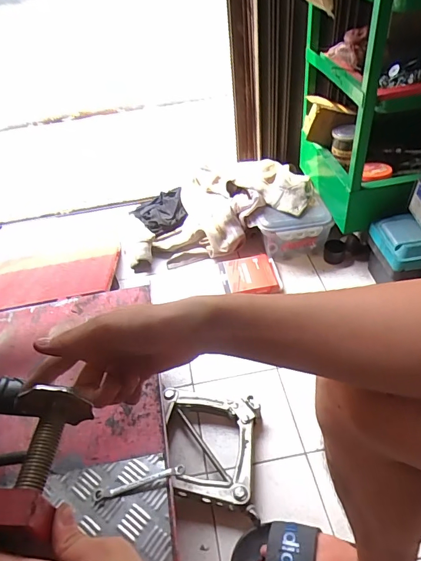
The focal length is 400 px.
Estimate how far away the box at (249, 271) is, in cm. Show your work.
Edge pixels: (219, 273), (277, 273)
Real span across the line of sight ≈ 16.8 cm
Span in pixels = 277 - 219 = 58 px
Depth = focal length * real span / span in pixels = 400 * 16.8 / 58 = 115.9 cm
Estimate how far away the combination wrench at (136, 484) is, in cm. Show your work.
Edge pixels: (93, 497), (184, 470)
Real span across the line of sight ≈ 14.4 cm
Span in pixels = sqrt((184 - 93)^2 + (497 - 470)^2) = 95 px
Depth = focal length * real span / span in pixels = 400 * 14.4 / 95 = 60.6 cm
